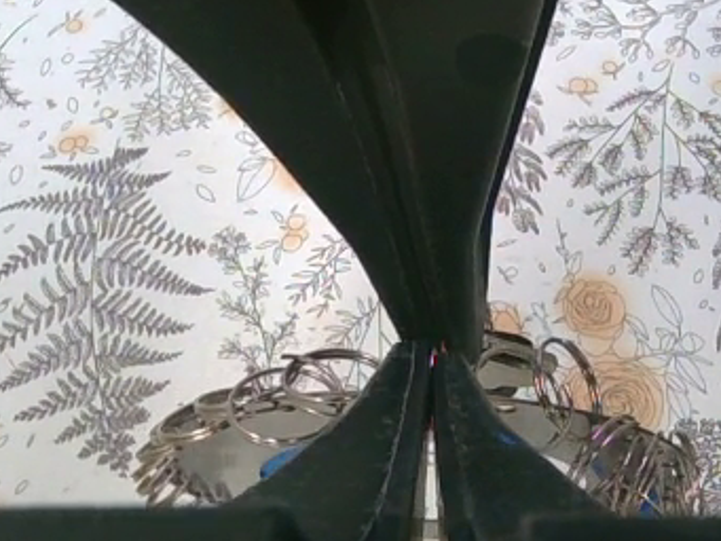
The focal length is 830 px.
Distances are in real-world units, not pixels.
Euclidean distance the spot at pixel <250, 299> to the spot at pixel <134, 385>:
58 mm
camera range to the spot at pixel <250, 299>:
359 mm
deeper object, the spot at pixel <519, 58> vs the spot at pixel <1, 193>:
the spot at pixel <1, 193>
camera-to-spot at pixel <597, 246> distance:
354 mm
